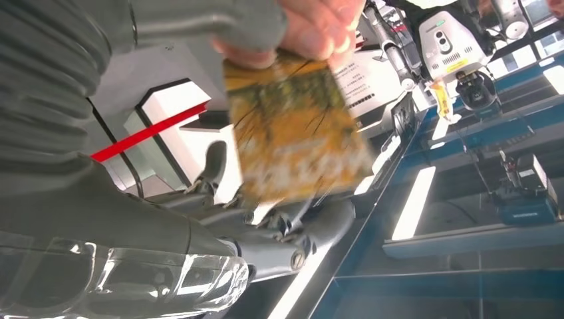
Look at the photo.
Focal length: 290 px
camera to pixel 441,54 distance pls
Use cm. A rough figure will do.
173

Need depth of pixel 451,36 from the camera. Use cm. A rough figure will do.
167

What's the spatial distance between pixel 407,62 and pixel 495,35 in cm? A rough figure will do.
50

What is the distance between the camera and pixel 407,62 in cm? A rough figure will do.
201

